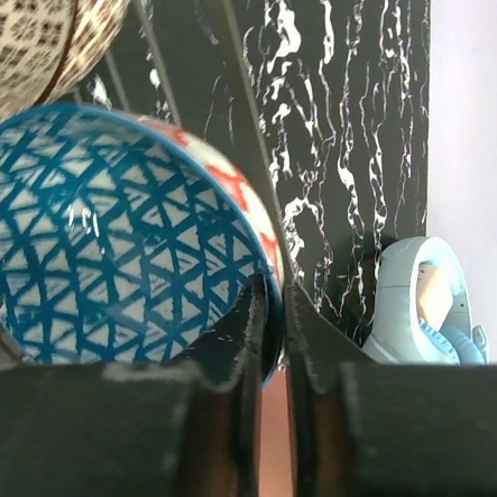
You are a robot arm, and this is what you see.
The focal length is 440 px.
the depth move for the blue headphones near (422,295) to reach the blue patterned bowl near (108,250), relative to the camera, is closer
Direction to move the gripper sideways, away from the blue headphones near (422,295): left.
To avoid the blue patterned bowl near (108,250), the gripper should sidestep right.
